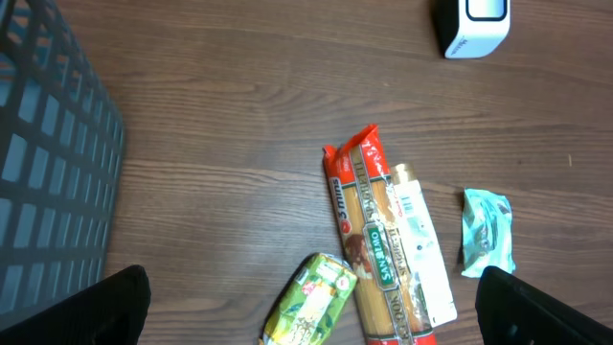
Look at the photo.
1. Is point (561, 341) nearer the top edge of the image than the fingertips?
No.
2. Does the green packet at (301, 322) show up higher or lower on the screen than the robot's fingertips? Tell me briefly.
In the picture, the green packet at (301, 322) appears lower than the robot's fingertips.
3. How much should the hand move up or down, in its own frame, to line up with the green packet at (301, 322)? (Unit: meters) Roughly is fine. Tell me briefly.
You'd move 0.23 m down.
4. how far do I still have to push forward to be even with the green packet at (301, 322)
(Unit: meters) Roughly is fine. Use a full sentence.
The gripper's remaining advance to be level with the green packet at (301, 322) is 0.17 m.
